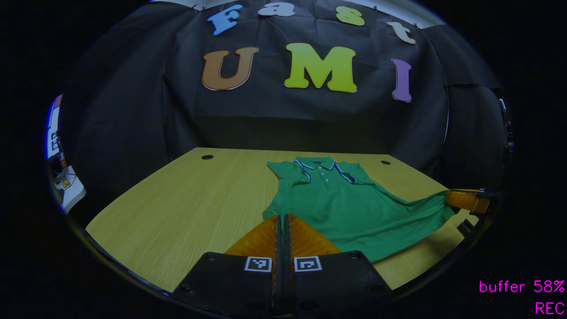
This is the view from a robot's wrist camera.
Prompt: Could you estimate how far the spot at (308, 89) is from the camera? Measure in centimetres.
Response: Maybe 56.2 cm.

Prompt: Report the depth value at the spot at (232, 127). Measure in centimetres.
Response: Around 61.8 cm.

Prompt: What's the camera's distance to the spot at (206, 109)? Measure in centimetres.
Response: That's 57.8 cm.

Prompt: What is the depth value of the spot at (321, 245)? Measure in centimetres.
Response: Somewhere near 7.9 cm.

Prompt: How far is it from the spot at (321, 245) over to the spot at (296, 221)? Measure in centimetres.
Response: Roughly 4.1 cm in a straight line.

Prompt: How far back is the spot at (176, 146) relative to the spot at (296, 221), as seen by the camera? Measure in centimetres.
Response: It's 52.2 cm farther away.

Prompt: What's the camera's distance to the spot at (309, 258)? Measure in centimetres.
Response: Close to 6.1 cm.

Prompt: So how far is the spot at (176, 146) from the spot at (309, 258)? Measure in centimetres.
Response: Around 85.6 cm, point to point.

